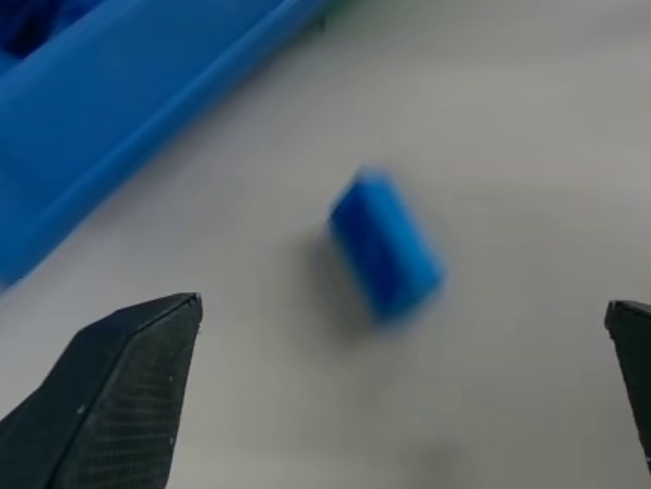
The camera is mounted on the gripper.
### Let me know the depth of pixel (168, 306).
8.9cm

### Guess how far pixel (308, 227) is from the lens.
15.1cm

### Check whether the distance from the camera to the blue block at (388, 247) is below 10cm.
no

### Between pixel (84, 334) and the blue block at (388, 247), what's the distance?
7.8cm

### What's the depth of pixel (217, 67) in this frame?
14.7cm

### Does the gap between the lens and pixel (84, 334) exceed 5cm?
yes

